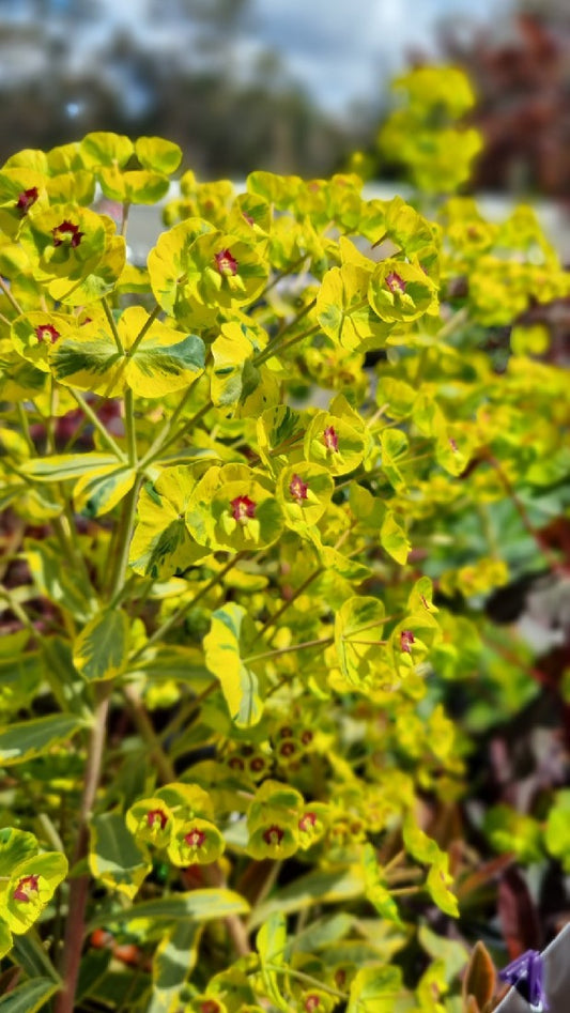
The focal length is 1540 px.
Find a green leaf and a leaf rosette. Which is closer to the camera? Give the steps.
Green leaf: pixel (181, 908), depth: about 45.2 cm
Leaf rosette: pixel (133, 359), depth: about 38.0 cm
Compare the depths: 38.0 < 45.2
Closer: leaf rosette
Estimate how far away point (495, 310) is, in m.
0.543
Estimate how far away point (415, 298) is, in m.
0.376
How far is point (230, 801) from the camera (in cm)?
45.6
